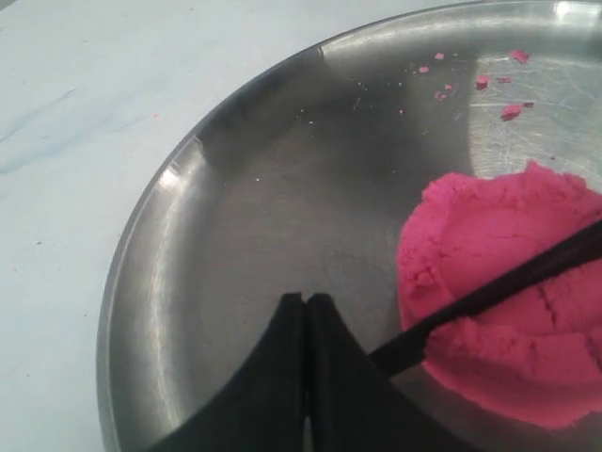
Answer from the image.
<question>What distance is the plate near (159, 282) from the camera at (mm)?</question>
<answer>173 mm</answer>
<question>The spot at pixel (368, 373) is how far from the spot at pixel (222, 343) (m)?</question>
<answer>0.088 m</answer>
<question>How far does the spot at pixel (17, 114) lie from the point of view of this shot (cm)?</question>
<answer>30.2 cm</answer>
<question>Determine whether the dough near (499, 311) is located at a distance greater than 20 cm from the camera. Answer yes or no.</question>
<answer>No</answer>
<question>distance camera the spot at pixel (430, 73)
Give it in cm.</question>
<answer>22.9 cm</answer>
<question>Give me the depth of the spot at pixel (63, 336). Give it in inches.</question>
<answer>7.4 in</answer>
